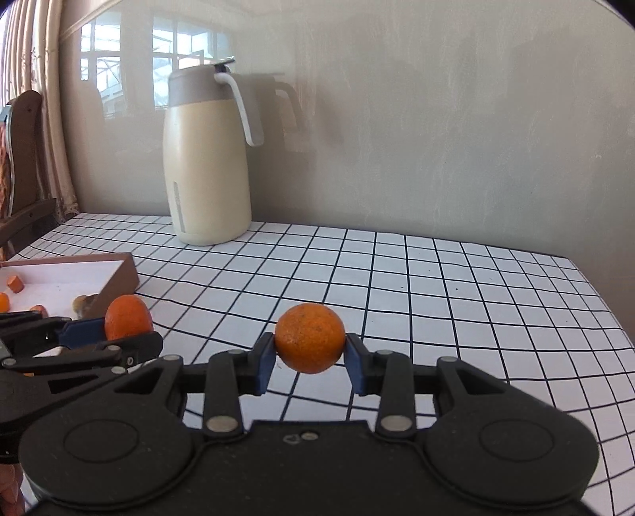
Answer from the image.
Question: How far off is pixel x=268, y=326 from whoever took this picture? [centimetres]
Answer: Maybe 29.3 centimetres.

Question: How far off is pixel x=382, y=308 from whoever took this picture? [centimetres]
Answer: Maybe 31.2 centimetres.

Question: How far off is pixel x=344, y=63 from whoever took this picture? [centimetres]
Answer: Maybe 38.2 centimetres.

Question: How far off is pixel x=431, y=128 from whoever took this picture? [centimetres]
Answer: Maybe 40.1 centimetres.

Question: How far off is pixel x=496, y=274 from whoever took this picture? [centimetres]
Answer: Maybe 36.2 centimetres.

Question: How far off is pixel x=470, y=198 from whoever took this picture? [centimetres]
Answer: Maybe 43.6 centimetres.

